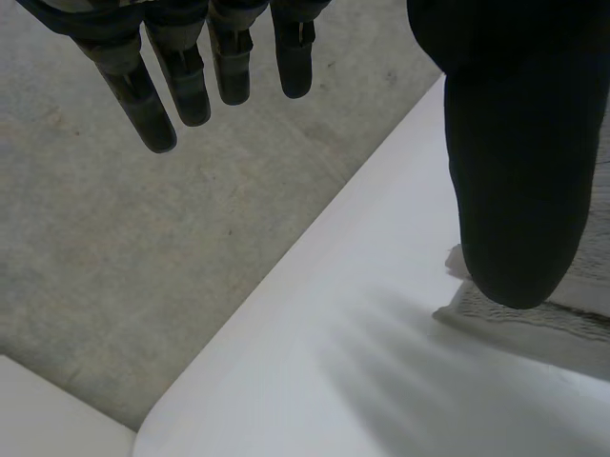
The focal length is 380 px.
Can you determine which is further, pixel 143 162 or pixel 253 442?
pixel 143 162

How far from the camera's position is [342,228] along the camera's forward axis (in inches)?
22.64

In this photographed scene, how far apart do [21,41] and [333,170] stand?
509mm

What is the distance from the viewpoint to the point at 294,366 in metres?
0.399

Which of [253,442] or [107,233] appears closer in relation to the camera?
[253,442]

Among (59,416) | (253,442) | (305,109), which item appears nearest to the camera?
(253,442)

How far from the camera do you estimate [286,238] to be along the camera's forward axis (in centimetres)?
67.9

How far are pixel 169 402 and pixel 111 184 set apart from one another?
35.9cm

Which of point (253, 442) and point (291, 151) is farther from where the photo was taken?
point (291, 151)

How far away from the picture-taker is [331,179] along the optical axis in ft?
2.275

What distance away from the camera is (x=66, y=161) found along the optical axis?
22.12 inches

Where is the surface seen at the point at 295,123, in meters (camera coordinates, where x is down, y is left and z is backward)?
(-0.192, 0.018, -0.663)

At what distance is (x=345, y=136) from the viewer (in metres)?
0.693

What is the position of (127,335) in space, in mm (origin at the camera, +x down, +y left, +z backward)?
(172, 296, -615)

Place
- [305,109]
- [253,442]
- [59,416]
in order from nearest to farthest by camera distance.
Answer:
[253,442] → [59,416] → [305,109]

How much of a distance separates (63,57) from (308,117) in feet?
1.265

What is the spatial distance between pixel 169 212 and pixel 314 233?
0.243 m

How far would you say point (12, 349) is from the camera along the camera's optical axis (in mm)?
569

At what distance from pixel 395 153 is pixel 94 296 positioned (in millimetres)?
543

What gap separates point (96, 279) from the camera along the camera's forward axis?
59.3cm

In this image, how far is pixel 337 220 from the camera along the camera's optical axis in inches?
24.09

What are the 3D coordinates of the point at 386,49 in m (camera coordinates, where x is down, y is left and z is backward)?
(-0.344, -0.151, -0.699)

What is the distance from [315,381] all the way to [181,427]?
25.4cm
